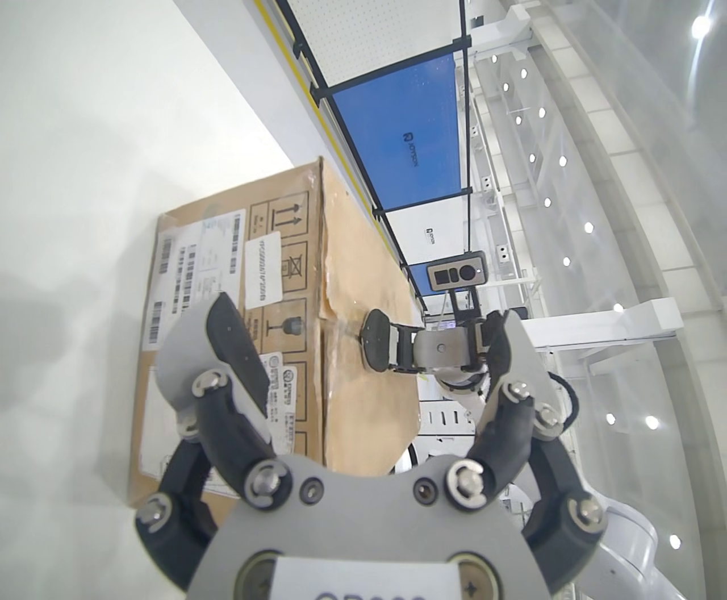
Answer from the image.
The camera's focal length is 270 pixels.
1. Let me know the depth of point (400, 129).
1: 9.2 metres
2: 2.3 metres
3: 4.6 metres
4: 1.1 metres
2: 2.3 metres
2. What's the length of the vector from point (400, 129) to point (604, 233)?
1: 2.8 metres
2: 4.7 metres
2: 4.7 metres
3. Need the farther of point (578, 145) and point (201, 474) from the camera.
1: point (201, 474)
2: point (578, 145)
2: point (578, 145)
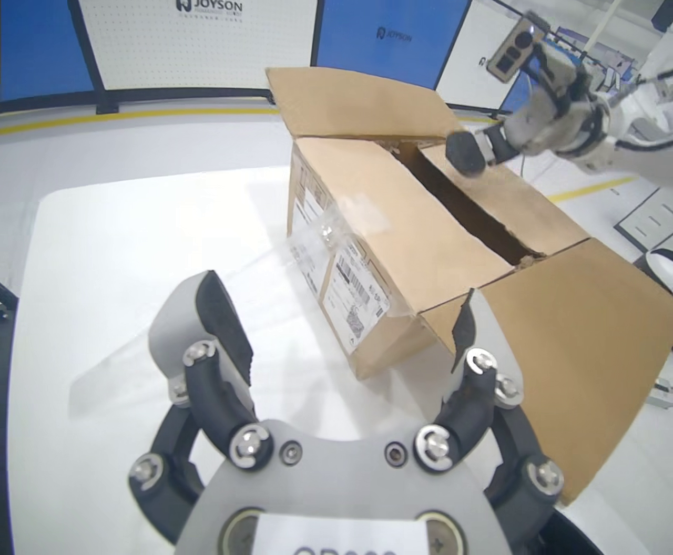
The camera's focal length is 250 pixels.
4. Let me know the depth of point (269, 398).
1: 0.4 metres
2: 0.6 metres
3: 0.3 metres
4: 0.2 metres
3: 0.3 metres
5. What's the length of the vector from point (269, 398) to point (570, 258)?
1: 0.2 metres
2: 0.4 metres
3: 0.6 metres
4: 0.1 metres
2: 0.4 metres
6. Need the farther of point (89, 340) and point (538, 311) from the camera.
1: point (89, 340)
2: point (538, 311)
1: point (89, 340)
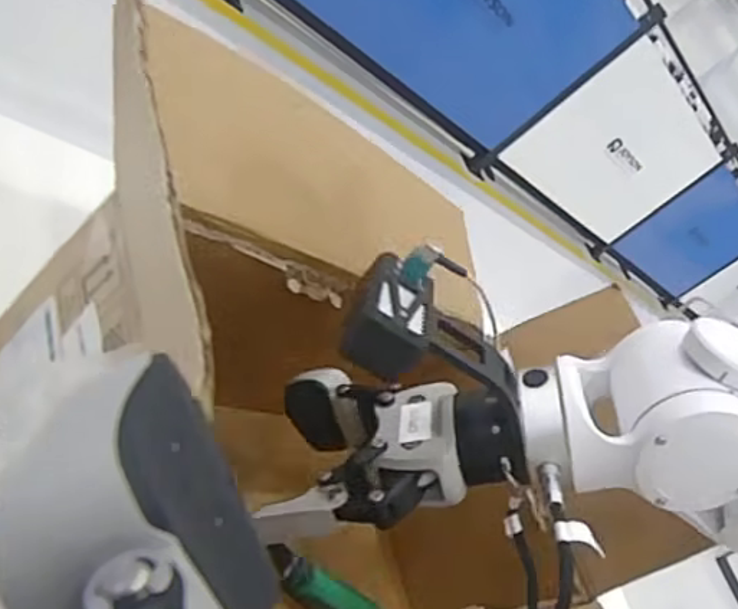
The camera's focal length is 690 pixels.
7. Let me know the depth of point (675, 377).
0.3 metres.
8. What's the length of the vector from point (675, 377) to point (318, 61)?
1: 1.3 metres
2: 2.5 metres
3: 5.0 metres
2: 2.5 metres
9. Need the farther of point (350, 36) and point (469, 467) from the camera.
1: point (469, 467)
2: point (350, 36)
2: point (350, 36)
